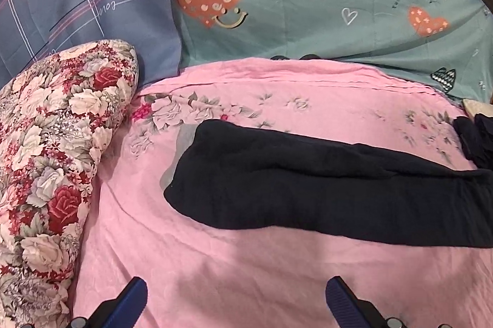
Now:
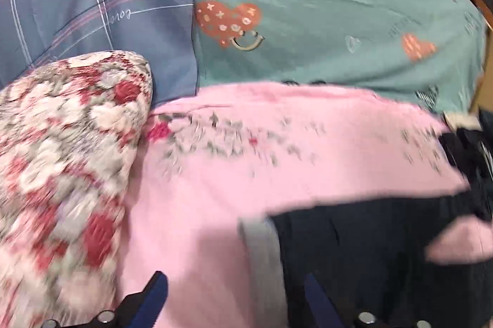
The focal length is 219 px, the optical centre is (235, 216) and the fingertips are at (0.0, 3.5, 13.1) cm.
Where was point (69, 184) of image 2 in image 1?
[44, 162]
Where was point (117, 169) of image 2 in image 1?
[87, 148]
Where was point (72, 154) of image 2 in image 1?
[51, 137]
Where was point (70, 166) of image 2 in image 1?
[47, 147]
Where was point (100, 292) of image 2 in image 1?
[60, 249]
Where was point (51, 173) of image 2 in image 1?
[33, 154]
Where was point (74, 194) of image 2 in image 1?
[46, 170]
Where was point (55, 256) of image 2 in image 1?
[24, 221]
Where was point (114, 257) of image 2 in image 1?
[79, 223]
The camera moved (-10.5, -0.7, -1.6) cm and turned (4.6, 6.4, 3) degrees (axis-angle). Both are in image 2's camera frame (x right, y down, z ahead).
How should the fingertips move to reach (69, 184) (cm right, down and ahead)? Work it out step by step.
Same point in image 1: (44, 162)
Lens distortion: too large to triangulate
Depth ≈ 21.1 cm
Right of the camera ≈ -20.4 cm
Down from the camera ≈ -4.0 cm
From the fingertips = (right, down, depth) − fingertips = (-20.4, -4.0, 21.1) − (0.0, 3.5, 13.1) = (-20.4, -7.5, 8.0) cm
If I closed now, would that point be between the fingertips? no
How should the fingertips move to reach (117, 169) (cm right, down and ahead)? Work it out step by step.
Same point in image 1: (87, 148)
Lens distortion: too large to triangulate
Depth ≈ 28.0 cm
Right of the camera ≈ -17.1 cm
Down from the camera ≈ -6.8 cm
From the fingertips = (right, down, depth) − fingertips = (-17.1, -6.8, 28.0) − (0.0, 3.5, 13.1) = (-17.1, -10.3, 14.9) cm
If I closed now, would that point be between the fingertips? no
